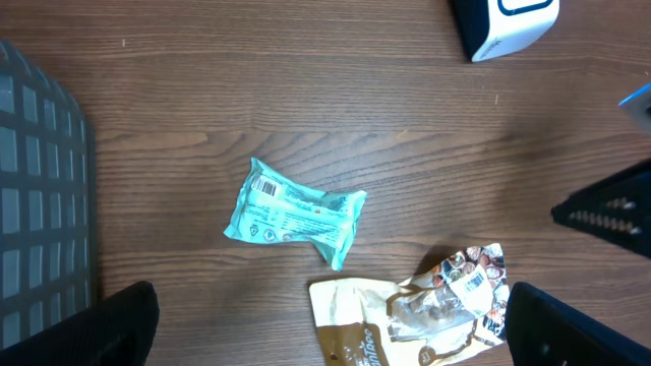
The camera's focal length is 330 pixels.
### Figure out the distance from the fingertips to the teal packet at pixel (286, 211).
9.3 inches

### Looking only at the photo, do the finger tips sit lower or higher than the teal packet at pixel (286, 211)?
lower

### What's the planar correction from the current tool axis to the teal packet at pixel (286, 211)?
left: 1.6 inches / down: 3.8 inches

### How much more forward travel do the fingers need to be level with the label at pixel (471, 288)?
8.0 inches

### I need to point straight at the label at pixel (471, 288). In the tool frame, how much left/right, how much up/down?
right: 6.2 inches / down: 7.5 inches

